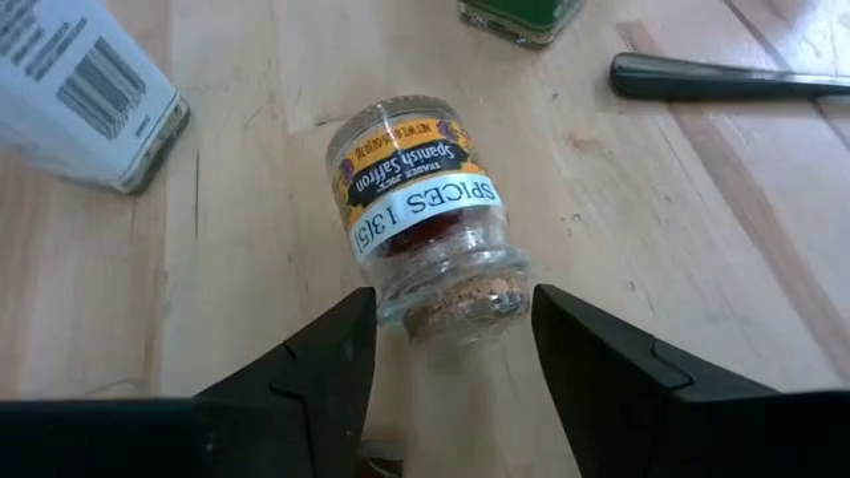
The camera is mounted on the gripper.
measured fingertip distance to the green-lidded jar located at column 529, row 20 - 111 mm
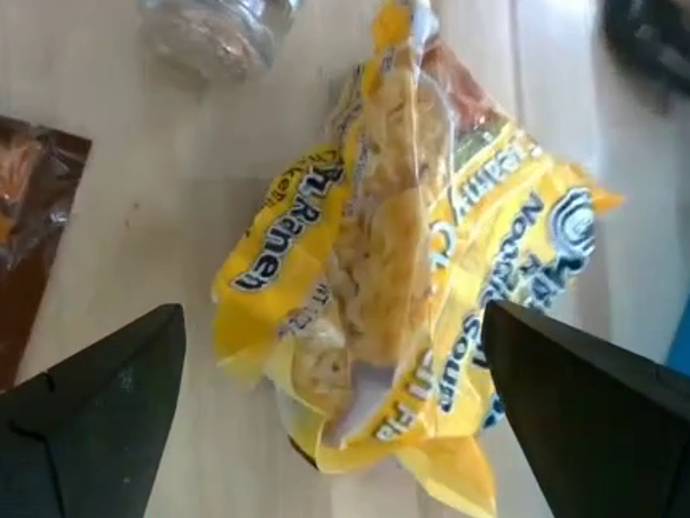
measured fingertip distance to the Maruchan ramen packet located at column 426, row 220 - 37 mm
